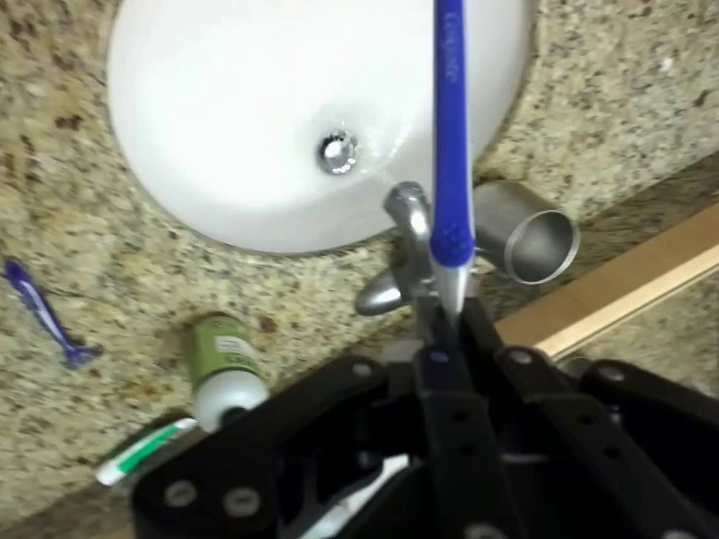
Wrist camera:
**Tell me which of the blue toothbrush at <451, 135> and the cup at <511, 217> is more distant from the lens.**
The cup is more distant.

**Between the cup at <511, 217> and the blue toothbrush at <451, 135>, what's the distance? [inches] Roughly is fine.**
About 16in, straight-line.

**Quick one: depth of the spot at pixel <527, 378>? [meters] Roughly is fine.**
Depth: 0.12m.

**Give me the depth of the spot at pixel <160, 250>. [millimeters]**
Estimated at 522mm.

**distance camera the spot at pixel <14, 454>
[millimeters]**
Around 569mm.

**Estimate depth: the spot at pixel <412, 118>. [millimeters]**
Somewhere near 582mm.

